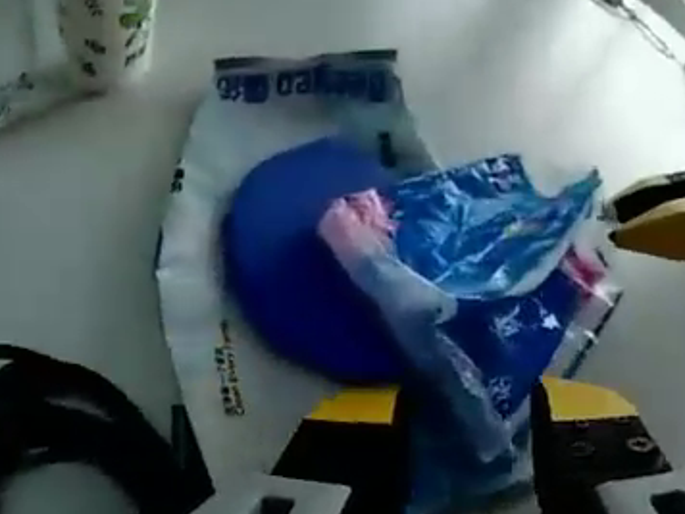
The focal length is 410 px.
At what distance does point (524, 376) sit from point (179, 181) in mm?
145

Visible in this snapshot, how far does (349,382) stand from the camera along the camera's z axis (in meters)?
0.132

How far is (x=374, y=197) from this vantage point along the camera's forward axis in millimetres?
157

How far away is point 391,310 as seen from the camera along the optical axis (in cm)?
12.2

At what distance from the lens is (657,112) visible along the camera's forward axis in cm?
36.9

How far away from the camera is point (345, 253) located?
5.09 inches

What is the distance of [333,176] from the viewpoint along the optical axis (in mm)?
168

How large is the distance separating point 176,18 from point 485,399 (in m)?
0.276

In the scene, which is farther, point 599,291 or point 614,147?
point 614,147

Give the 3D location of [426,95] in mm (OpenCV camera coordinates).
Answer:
(50, -102, 240)

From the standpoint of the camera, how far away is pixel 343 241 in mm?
129

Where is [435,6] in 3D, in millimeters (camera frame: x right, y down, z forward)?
(76, -235, 326)

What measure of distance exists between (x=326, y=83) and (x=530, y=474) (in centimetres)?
19.2

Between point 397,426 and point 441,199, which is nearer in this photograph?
point 397,426

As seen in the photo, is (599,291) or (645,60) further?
(645,60)

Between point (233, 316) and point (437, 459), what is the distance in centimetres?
7.9

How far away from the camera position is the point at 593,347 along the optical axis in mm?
167

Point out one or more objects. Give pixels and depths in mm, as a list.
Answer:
- white printed bag (297, 85): 191 mm
- blue plastic tissue pack (480, 247): 146 mm
